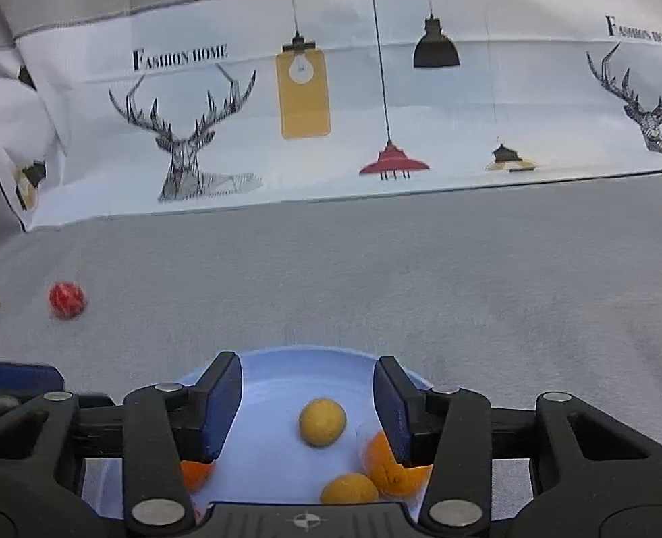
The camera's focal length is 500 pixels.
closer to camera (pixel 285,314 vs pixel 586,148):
Pixel 285,314
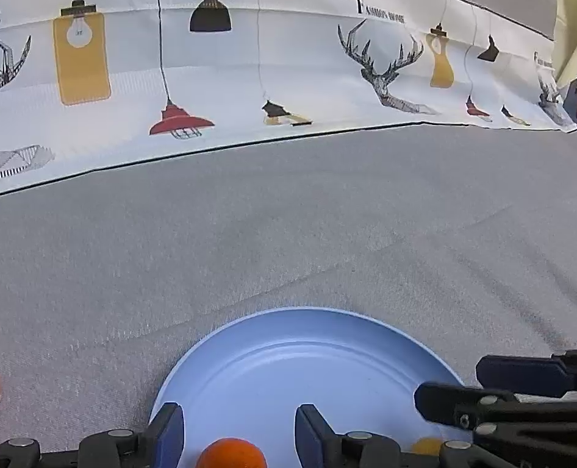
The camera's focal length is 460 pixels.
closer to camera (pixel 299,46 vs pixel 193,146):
Pixel 193,146
